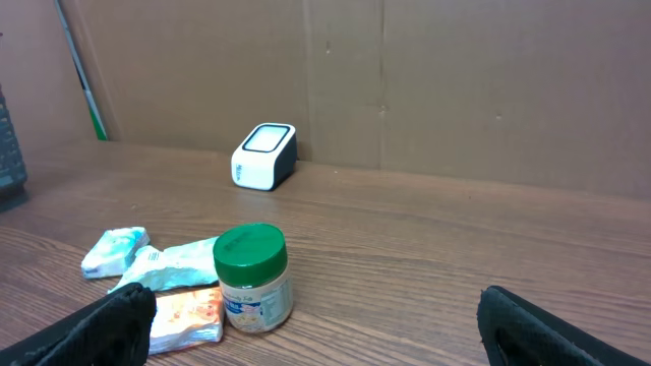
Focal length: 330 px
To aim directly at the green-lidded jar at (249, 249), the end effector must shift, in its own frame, down.
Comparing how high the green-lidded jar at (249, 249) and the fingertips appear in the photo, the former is higher.
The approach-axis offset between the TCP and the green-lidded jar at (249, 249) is 16.9 centimeters.
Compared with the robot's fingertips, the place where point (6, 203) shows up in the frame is higher.
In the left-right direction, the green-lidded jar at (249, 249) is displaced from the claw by 6.6 centimeters to the left.
